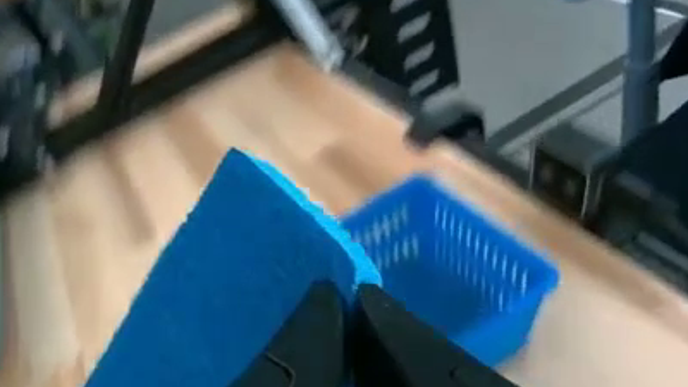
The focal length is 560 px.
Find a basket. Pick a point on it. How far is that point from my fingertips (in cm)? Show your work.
Where the fingertips would meet: pixel (351, 310), depth ≈ 11.0 cm
Basket: pixel (470, 279), depth ≈ 32.8 cm
Ahead = object depth - fingertip depth = 32.8 - 11.0 = 21.8 cm
Right of the fingertips ≈ 9.1 cm
Down from the fingertips ≈ 2.0 cm
Total distance = sqrt(ahead^2 + right^2 + down^2) = sqrt(21.8^2 + 9.1^2 + 2.0^2) = 23.7 cm
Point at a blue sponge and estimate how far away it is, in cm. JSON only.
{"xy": [258, 245], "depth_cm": 13.3}
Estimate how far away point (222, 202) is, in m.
0.147
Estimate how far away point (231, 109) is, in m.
0.595
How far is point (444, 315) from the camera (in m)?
0.322
